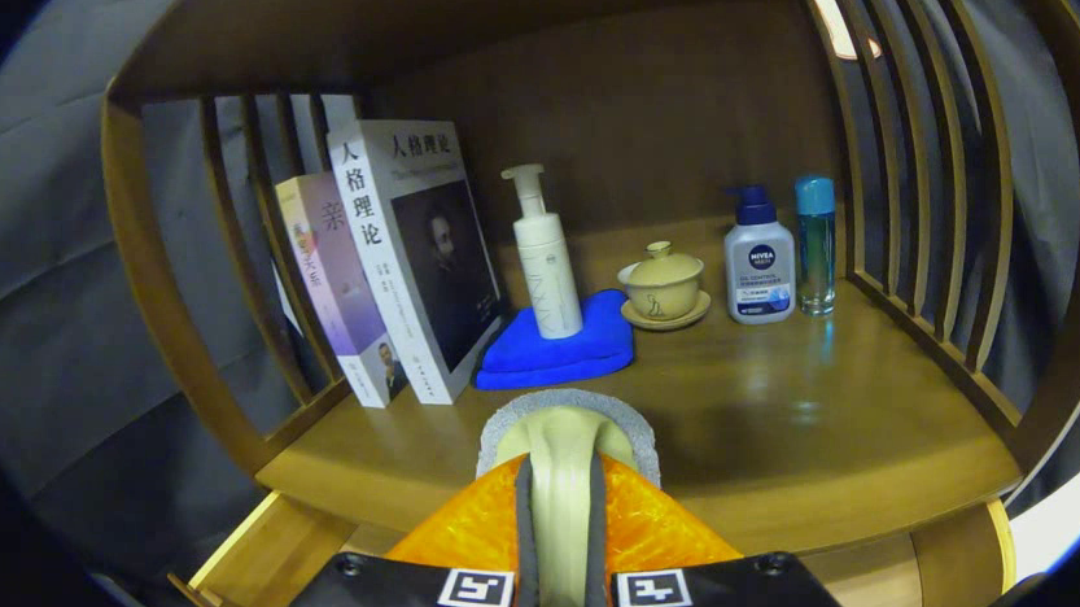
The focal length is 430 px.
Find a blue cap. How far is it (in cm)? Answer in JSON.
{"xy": [816, 192], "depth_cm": 30.0}
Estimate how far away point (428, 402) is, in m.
0.336
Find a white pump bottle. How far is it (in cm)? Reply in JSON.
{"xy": [540, 238], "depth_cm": 36.6}
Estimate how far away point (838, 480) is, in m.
0.170
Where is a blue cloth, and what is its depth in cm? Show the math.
Location: (528, 361)
Edge pixels: (482, 360), (629, 326)
Size in the image = √((629 − 482)² + (360 − 326)²) = 151 px
True size ≈ 12.9 cm
Distance from the camera = focal length × true size ÷ size in the image = 430 × 12.9 ÷ 151 = 36.7 cm
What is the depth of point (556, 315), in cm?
38.2
